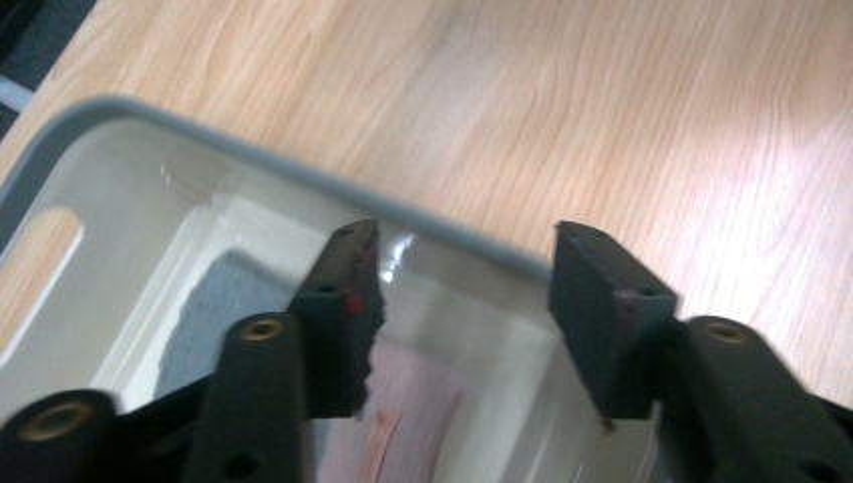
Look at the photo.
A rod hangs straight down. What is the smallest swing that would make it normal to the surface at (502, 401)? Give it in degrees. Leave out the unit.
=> 1
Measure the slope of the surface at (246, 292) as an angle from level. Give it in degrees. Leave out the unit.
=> 9
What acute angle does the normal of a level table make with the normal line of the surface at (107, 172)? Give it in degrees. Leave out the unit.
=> 90
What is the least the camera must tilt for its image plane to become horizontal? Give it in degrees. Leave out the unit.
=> 19
